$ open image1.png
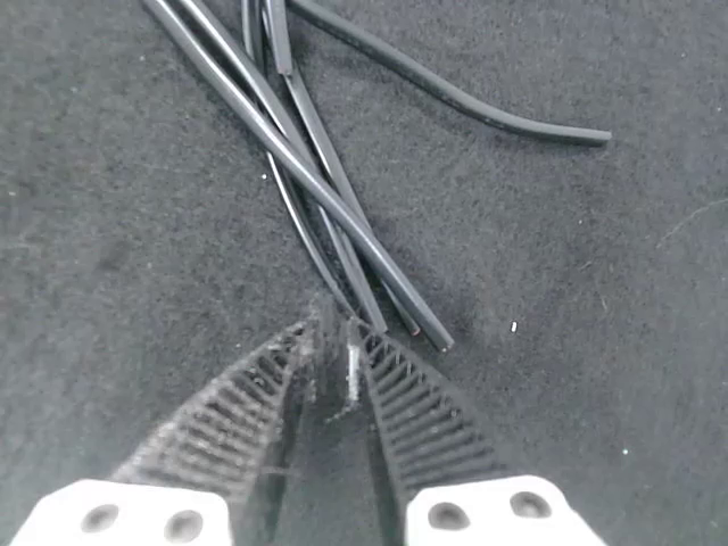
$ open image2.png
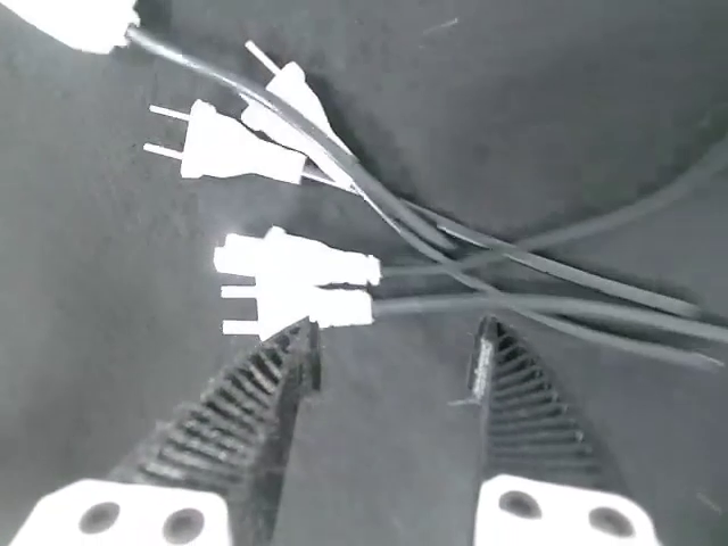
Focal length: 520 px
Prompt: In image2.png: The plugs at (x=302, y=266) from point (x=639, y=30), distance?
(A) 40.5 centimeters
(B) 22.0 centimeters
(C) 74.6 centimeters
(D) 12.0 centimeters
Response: D

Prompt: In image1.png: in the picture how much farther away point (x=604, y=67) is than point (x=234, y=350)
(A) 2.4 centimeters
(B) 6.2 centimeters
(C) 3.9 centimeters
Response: A

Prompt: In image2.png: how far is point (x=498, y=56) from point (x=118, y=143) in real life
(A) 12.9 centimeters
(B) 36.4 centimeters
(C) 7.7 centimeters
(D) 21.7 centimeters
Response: A

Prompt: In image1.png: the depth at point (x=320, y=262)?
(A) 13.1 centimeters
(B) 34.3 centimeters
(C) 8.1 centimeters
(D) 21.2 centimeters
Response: A

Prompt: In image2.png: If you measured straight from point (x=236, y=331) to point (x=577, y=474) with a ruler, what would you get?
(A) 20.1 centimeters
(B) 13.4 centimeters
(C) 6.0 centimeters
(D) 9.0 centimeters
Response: B

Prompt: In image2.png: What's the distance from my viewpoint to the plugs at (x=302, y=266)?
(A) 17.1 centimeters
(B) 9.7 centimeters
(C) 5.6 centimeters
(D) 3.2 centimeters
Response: A

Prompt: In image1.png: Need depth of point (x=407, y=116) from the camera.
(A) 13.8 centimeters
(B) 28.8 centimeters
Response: A

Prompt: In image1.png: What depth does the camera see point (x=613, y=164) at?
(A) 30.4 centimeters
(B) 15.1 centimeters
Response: B

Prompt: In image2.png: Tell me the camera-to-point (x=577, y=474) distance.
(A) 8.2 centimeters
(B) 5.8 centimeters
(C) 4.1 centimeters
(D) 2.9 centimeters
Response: A

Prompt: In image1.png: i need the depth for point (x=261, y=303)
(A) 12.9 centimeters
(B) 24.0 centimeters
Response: A

